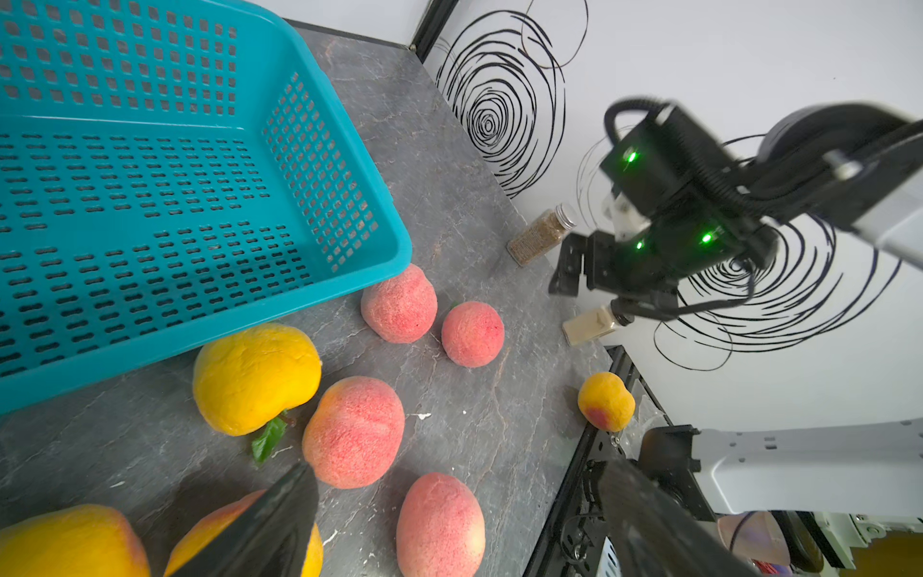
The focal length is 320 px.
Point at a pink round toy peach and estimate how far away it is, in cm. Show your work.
Pixel: (399, 301)
Edge pixels: (369, 325), (434, 290)
Apparent span = √((434 - 369)² + (325 - 290)²) = 74 px
True span ≈ 7.2 cm
Depth = focal length · true span / apparent span = 320 · 7.2 / 74 = 31.1 cm
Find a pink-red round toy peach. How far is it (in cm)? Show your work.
Pixel: (354, 433)
Edge pixels: (316, 412), (396, 454)
Apparent span = √((396 - 316)² + (454 - 412)²) = 90 px
True span ≈ 6.7 cm
Depth = focal length · true span / apparent span = 320 · 6.7 / 90 = 23.8 cm
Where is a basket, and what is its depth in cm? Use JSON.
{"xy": [197, 209], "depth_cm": 28.7}
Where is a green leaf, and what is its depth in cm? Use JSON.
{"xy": [264, 443], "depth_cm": 24.1}
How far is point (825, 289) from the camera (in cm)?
47.7
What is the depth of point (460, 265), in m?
0.478
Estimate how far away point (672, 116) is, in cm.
24.3
